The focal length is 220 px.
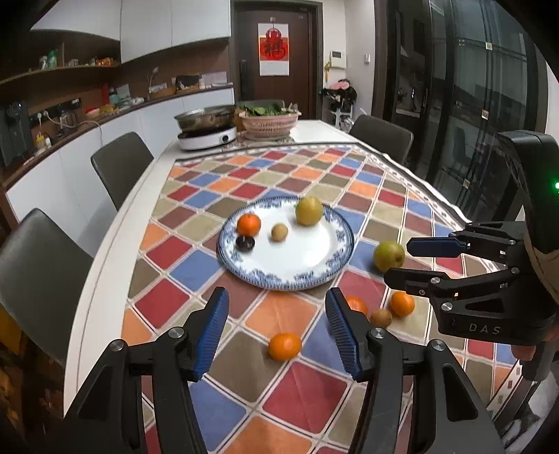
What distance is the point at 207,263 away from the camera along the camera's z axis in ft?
1.05

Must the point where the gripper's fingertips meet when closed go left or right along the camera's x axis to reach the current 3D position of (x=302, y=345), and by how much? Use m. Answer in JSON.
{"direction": "right", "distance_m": 0.029}

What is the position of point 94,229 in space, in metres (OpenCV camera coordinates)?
(-0.976, -0.044, 0.837)

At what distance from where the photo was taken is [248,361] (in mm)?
208

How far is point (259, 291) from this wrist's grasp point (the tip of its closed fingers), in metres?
0.16

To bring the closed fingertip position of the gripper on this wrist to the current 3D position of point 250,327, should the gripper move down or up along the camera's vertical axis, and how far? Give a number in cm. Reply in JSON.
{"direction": "down", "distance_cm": 7.3}

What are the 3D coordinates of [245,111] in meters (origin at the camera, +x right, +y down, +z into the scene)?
(-0.137, -0.542, 0.807)

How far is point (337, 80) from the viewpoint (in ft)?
6.08

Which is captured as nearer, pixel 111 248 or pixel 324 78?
pixel 111 248

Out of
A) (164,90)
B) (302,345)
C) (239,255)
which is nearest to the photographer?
(302,345)

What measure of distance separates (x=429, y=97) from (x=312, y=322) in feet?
5.85

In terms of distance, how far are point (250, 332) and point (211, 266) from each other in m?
0.12

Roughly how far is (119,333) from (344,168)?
0.65 m

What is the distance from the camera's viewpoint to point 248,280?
27.8 cm

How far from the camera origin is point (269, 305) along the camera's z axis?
0.26 m

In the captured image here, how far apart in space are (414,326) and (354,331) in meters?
0.22

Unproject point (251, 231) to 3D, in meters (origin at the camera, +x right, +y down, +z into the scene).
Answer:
(-0.042, -0.011, 0.345)

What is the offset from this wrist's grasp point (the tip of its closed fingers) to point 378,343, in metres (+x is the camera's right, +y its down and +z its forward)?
(0.039, 0.006, -0.061)

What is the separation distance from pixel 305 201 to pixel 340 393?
0.29m

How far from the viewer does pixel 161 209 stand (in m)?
0.45

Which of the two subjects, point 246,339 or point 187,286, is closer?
point 246,339

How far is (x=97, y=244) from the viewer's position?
855mm

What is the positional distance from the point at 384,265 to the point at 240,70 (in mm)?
2402

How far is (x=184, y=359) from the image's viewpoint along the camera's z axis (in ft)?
0.22

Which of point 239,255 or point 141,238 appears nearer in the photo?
point 239,255

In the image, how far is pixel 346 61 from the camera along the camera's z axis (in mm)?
1684

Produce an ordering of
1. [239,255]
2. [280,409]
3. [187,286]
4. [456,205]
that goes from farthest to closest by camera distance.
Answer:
[456,205]
[239,255]
[187,286]
[280,409]
